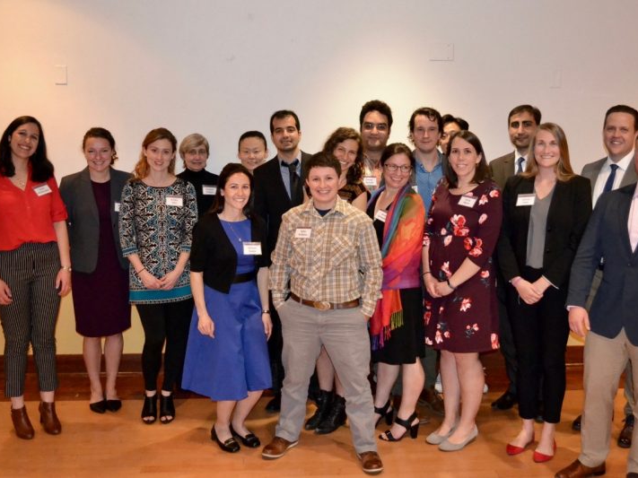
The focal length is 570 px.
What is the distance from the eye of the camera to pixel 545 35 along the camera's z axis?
462cm

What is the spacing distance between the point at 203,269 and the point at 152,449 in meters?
1.07

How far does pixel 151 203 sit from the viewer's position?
3.33 m

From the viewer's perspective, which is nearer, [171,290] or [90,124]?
[171,290]

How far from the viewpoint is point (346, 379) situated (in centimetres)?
290

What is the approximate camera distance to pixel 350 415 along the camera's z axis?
294cm

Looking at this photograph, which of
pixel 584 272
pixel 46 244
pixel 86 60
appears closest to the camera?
pixel 584 272

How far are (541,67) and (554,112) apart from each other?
1.25 feet

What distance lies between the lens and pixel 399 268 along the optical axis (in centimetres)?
299

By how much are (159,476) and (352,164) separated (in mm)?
1974

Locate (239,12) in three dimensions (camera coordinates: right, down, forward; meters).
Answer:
(-0.62, -1.77, 4.47)

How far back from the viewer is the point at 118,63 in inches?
175

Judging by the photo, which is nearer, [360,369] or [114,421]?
[360,369]

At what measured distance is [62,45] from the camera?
174 inches

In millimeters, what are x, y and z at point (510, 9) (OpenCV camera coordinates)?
(1549, -1861, 4586)

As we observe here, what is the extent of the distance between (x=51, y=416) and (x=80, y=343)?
122cm

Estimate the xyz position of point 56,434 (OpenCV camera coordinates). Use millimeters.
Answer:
(-1531, 1144, 3381)

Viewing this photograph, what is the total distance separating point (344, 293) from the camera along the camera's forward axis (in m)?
2.80

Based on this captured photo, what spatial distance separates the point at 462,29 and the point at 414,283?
2.56m

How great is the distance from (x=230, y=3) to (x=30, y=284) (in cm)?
258

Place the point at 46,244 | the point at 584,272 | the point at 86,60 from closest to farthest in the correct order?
the point at 584,272 < the point at 46,244 < the point at 86,60

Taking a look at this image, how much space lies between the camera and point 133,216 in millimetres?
3346
